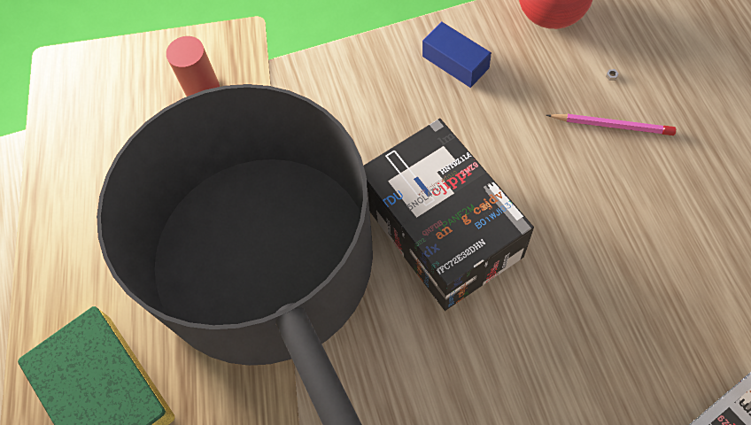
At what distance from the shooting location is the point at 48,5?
1937mm

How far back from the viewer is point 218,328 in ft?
1.63

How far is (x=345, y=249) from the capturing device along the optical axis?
0.64 m

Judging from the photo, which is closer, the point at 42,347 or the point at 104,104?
the point at 42,347

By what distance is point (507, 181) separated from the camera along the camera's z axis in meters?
0.66

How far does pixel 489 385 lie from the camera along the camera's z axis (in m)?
0.59

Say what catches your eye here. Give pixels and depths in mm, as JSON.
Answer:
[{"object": "pot", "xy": [244, 229], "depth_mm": 651}, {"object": "block", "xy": [456, 54], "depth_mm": 693}]

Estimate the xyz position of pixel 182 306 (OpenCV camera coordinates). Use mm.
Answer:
(-163, 80, 624)

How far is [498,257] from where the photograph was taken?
58.0 centimetres

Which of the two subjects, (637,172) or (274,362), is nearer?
(274,362)

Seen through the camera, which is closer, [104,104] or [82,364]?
[82,364]

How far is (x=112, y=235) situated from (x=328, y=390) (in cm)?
21.4

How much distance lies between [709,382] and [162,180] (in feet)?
1.56

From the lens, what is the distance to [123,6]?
75.60 inches

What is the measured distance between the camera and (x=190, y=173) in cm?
65.4

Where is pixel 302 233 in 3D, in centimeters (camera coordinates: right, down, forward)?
(-6.4, 1.8, 64.7)

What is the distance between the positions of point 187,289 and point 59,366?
0.12 meters

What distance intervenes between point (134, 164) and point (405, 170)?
21.6 cm
